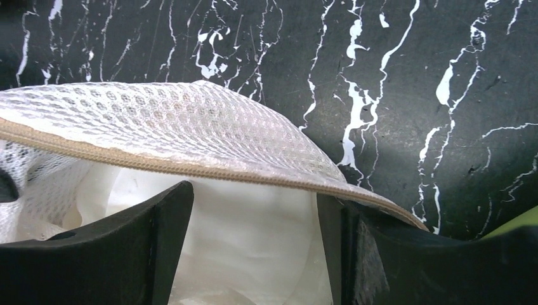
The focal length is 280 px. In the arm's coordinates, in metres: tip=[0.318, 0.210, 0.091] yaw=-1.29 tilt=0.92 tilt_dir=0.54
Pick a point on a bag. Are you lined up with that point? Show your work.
Bag: pixel (105, 141)
Spot straight below the gripper: (286, 176)
Gap right in the image: about -0.018 m
Gap up in the image: about 0.022 m
Image right, in the arm's axes = (cos(yaw), sin(yaw)) = (cos(-1.29), sin(-1.29)) = (0.277, -0.961)
Image up, in the arm's axes = (-sin(yaw), cos(yaw)) = (0.961, 0.277)
Move = gap right * image right + gap up * image up = -0.018 * (0.277, -0.961) + 0.022 * (0.961, 0.277) = (0.016, 0.023) m
Target = tip + move = (0.318, 0.210) + (0.016, 0.023) = (0.334, 0.233) m
Distance to move = sqrt(0.016^2 + 0.023^2) = 0.028 m
Lined up (within 0.02 m)? 0.028 >= 0.02, so no
